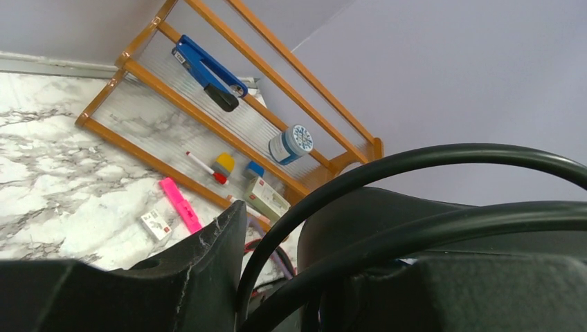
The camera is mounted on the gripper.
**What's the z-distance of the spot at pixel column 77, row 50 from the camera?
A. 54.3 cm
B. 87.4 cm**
A. 54.3 cm

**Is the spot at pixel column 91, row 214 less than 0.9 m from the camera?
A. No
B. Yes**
B. Yes

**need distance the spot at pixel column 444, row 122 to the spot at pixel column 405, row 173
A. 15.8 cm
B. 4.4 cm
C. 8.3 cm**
A. 15.8 cm

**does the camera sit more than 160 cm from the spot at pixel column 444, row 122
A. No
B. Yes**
A. No

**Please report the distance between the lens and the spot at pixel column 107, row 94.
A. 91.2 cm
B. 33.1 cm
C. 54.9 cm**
C. 54.9 cm

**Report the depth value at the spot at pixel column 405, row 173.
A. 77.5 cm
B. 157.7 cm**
A. 77.5 cm

